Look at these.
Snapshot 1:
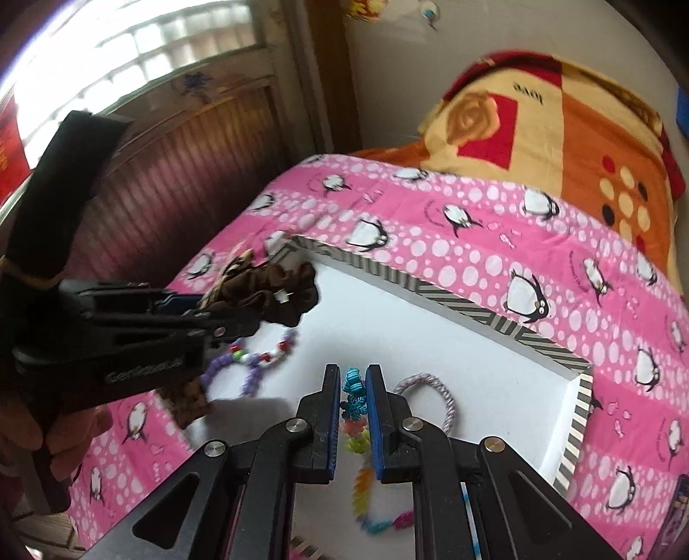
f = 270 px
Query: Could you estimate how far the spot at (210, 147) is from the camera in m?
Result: 0.388 meters
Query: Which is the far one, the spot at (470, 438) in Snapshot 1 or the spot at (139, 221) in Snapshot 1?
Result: the spot at (139, 221) in Snapshot 1
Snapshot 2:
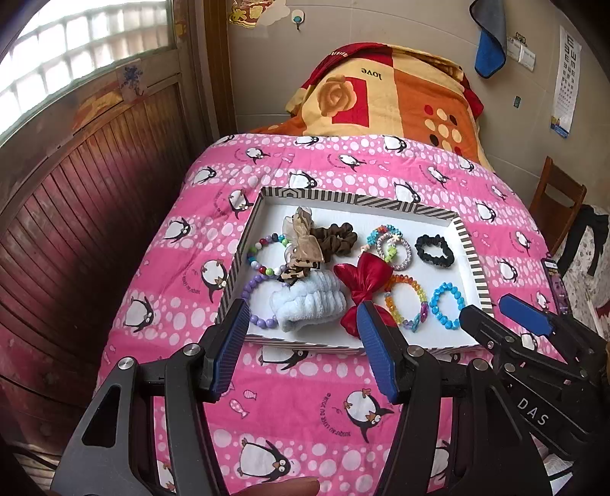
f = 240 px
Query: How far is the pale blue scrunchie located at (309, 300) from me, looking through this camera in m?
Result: 0.218 meters
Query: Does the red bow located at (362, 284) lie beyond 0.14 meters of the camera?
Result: yes
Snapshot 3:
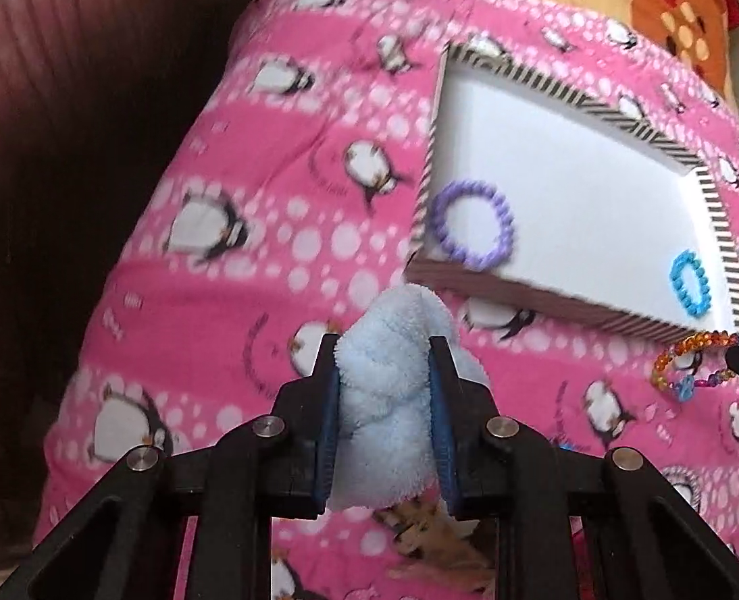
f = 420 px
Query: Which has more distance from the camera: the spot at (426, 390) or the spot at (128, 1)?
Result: the spot at (128, 1)
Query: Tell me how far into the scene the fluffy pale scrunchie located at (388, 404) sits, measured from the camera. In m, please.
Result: 0.101 meters
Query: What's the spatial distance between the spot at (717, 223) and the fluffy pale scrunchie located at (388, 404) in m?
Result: 0.430 meters
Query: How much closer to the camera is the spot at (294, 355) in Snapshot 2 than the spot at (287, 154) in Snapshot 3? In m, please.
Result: 0.035 meters
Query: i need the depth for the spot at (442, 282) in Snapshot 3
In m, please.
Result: 0.248 meters
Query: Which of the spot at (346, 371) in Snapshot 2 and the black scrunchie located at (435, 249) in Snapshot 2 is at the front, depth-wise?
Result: the spot at (346, 371) in Snapshot 2
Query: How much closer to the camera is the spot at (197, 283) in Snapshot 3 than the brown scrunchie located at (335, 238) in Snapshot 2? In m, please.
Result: 0.075 meters
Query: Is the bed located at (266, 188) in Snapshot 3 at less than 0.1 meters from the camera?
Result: no
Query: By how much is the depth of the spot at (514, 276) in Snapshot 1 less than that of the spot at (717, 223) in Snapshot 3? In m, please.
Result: 0.084 meters
